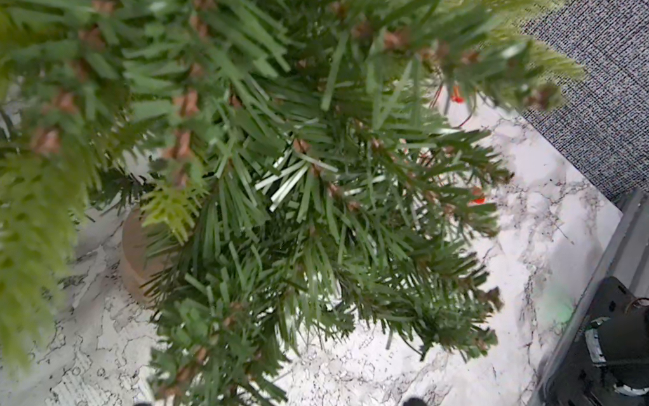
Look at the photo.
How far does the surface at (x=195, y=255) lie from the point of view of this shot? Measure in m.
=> Its depth is about 0.147 m.
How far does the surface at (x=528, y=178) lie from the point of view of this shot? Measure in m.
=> Its depth is about 0.597 m.
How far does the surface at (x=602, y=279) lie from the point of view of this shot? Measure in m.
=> Its depth is about 0.549 m.
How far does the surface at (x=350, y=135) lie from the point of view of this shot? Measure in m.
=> Its depth is about 0.147 m.
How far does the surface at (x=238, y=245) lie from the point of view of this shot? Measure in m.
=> Its depth is about 0.144 m.
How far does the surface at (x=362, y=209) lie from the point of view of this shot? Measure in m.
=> Its depth is about 0.156 m.
